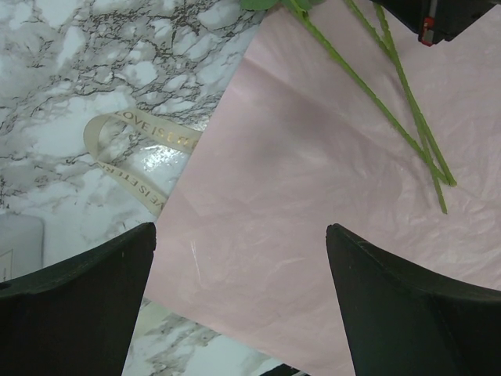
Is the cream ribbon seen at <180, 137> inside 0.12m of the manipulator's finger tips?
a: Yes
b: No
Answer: b
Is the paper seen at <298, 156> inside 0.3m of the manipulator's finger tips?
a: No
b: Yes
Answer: b
